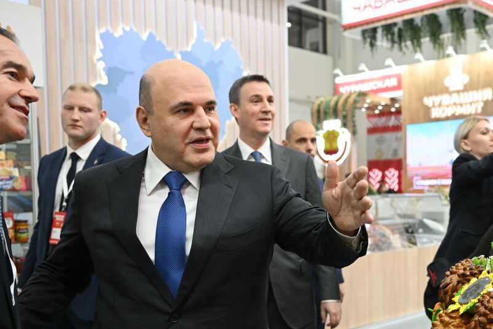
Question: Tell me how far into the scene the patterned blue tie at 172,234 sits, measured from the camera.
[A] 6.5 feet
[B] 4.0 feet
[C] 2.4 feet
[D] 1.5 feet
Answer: A

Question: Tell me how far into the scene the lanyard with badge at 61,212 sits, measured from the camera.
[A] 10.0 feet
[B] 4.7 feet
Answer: A

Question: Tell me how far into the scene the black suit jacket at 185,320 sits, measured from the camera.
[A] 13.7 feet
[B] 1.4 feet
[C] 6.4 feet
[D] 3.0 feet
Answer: C

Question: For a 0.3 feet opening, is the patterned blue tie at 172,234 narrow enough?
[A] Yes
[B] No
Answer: A

